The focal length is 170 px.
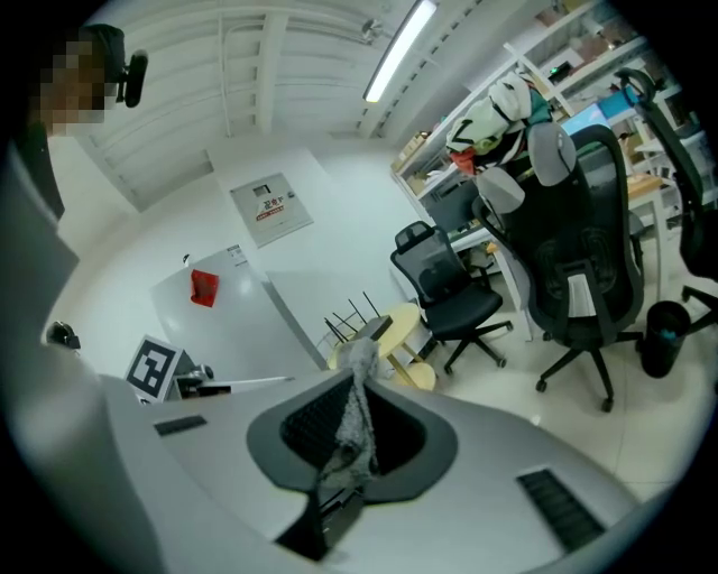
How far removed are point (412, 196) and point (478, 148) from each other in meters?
2.128

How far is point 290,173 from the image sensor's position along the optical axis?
1.337 metres

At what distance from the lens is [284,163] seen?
1.337 m

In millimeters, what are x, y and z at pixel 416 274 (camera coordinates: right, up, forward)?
(499, 83, 1399)

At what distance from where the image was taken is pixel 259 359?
0.688 meters

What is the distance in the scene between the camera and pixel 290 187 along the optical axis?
1302 millimetres

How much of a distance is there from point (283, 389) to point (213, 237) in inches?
56.33

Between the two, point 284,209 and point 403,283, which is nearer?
point 284,209

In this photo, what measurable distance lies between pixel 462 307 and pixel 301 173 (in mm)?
1777

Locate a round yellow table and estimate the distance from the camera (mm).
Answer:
(408, 324), 771 mm

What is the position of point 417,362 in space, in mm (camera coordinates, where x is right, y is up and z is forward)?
(421, -559, 1099)

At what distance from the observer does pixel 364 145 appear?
217.5 centimetres

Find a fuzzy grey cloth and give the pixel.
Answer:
(350,432)

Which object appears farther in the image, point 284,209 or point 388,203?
point 388,203

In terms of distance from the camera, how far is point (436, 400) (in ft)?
0.210

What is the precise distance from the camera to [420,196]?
210.7 cm

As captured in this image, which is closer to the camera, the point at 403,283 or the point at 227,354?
the point at 227,354

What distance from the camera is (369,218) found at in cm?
171.1

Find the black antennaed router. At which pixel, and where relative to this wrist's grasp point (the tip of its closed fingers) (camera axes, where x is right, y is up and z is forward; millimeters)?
[378, 329], offset (109, -176, 728)

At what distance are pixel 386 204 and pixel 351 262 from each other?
108.2cm
